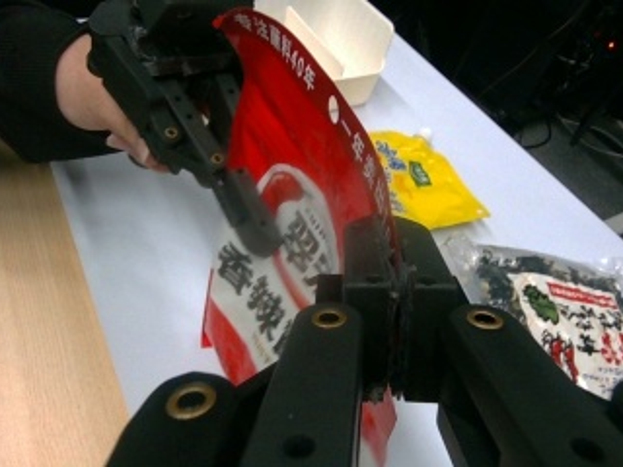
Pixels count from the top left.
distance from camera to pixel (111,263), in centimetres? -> 32
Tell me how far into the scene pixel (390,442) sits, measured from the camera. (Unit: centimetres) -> 27
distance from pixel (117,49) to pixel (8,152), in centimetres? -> 27
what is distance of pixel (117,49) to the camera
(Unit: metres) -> 0.19
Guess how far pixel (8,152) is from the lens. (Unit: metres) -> 0.39
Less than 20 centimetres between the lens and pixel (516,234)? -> nope
